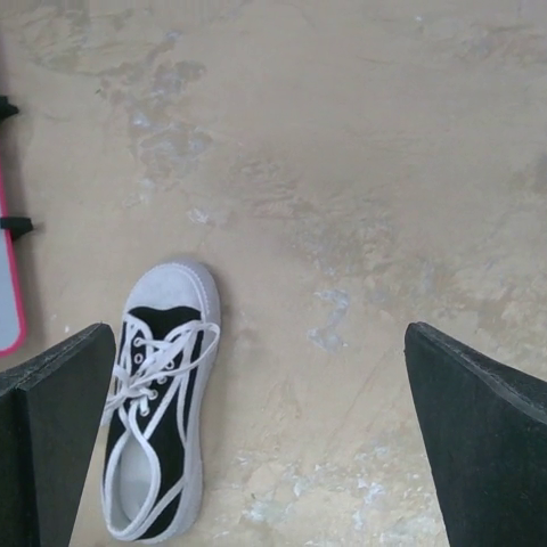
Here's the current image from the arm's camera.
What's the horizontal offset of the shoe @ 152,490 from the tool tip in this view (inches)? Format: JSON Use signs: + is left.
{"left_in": 3.3}
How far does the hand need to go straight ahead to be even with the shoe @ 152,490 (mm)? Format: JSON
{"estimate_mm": 31}
